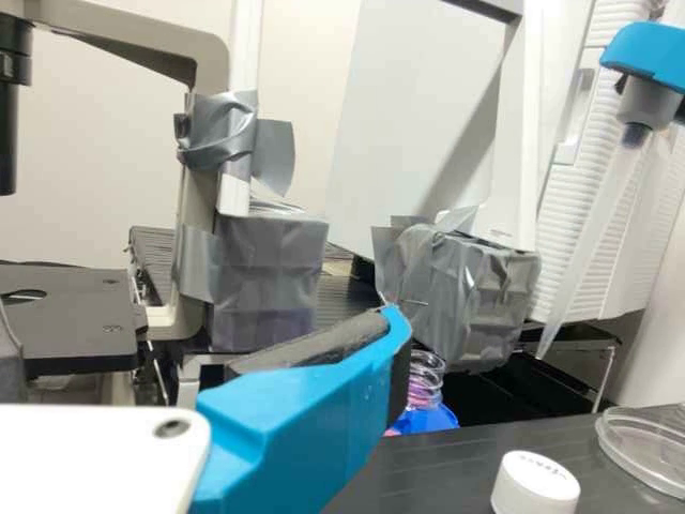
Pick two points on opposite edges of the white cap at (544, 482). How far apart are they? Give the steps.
Real size: about 4.0 cm
Edge pixels: (496, 482), (577, 482)
Apparent size = 577 - 496 = 81 px
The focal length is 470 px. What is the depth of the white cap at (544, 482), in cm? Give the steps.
Depth = focal length * real size / apparent size = 470 * 4.0 / 81 = 23.2 cm
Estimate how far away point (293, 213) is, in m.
0.38
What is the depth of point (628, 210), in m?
0.53
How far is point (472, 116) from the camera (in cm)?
52.6
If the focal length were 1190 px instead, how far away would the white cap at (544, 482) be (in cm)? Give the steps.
Depth = focal length * real size / apparent size = 1190 * 4.0 / 81 = 58.8 cm
